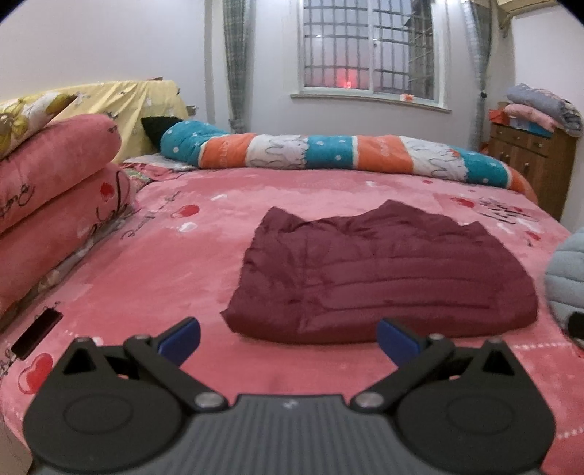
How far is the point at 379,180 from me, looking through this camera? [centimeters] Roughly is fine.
92 centimeters.
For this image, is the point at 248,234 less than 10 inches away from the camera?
No.
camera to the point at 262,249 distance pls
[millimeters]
427 millimeters.
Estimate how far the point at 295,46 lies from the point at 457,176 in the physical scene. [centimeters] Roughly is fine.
195 centimeters.
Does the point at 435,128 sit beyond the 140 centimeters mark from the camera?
Yes.
